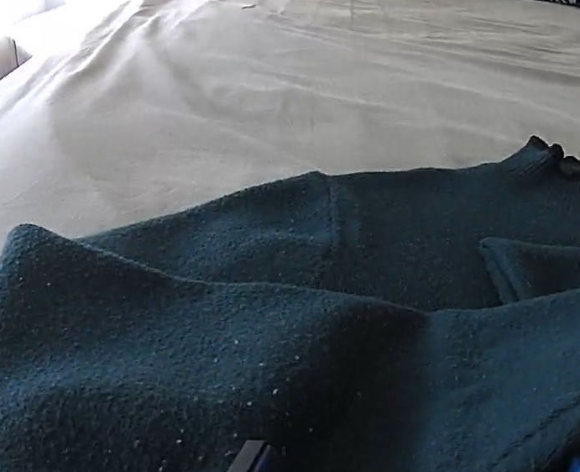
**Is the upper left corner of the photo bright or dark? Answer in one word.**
Bright

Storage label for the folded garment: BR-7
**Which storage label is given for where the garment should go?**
The garment should go to the spot labelled BR-7.

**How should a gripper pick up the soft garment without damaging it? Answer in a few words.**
Pinch a fold gently and lift slowly

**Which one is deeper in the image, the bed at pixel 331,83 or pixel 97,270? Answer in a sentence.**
Depth comparison of pixel 97,270 and the bed at pixel 331,83: the farther is the bed at pixel 331,83.

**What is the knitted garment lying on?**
It is lying on a pale sheet that looks like bedding.

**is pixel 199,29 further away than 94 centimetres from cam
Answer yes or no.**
No.

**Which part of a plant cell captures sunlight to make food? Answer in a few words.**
The chloroplast

